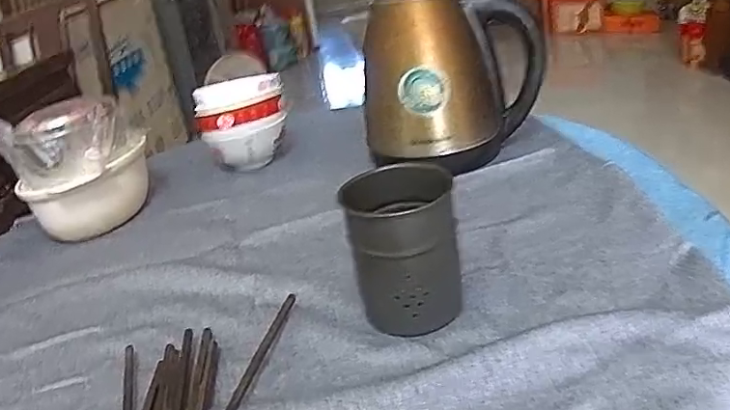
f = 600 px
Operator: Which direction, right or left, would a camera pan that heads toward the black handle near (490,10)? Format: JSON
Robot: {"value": "right"}
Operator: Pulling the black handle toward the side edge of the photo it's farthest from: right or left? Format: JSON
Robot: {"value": "left"}
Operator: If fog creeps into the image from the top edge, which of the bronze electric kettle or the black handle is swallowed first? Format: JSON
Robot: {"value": "the black handle"}
